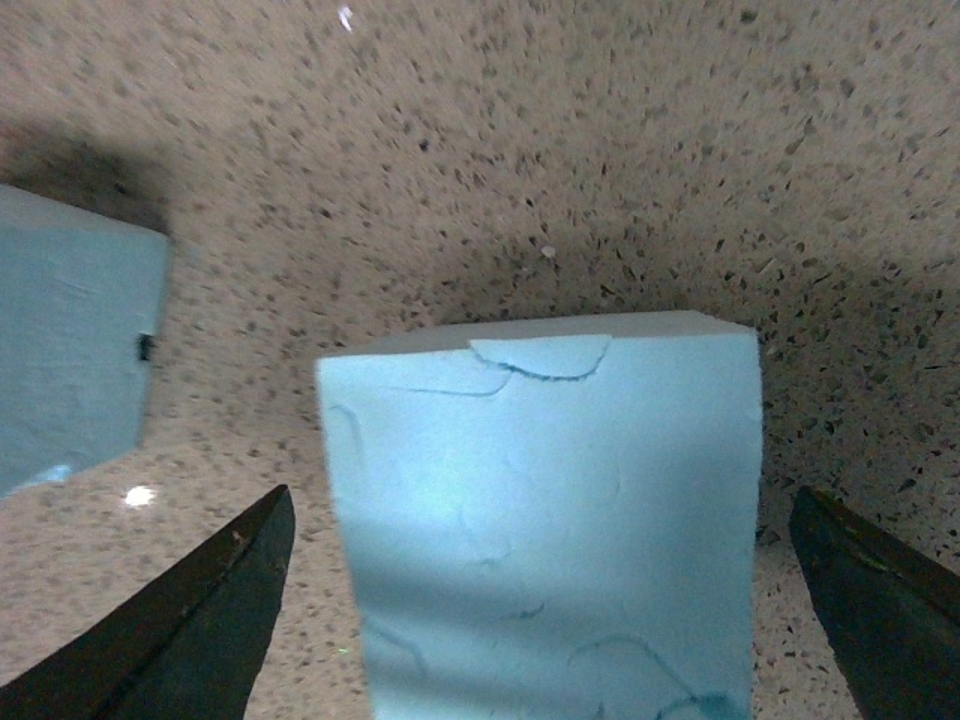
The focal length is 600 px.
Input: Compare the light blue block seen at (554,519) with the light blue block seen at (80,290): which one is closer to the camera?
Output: light blue block seen at (554,519)
